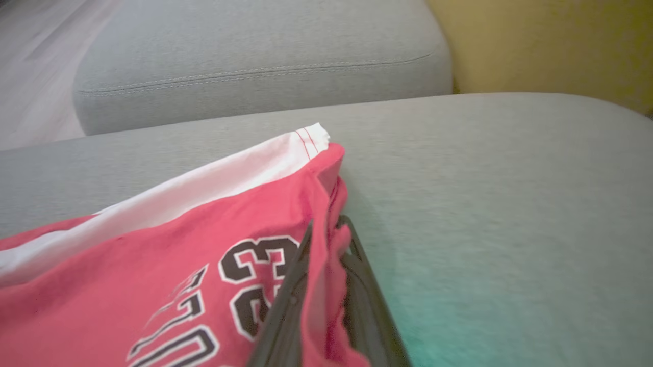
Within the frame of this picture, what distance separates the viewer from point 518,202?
0.15m

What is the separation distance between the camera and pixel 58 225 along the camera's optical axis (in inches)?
5.50

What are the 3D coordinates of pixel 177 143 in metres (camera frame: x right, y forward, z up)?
(-0.115, 0.193, 0.047)

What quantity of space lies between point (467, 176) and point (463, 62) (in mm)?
312

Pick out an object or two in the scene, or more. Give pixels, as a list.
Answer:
- printed number (235,267)

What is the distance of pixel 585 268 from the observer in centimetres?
12.8

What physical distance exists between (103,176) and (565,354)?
290 mm

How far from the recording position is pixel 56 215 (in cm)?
15.8

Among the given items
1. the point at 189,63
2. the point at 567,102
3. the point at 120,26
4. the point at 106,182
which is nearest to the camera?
the point at 106,182

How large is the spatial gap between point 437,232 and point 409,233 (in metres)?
0.02

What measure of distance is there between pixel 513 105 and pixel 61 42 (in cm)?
183.0

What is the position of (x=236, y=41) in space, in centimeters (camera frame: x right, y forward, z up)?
(-11.6, 31.8, 20.9)

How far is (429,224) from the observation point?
0.14 metres

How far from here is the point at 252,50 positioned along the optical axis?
315mm

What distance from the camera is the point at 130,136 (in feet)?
0.67

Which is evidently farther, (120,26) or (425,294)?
(120,26)

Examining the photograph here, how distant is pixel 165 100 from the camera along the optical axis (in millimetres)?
327

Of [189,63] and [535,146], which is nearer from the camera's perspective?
[535,146]
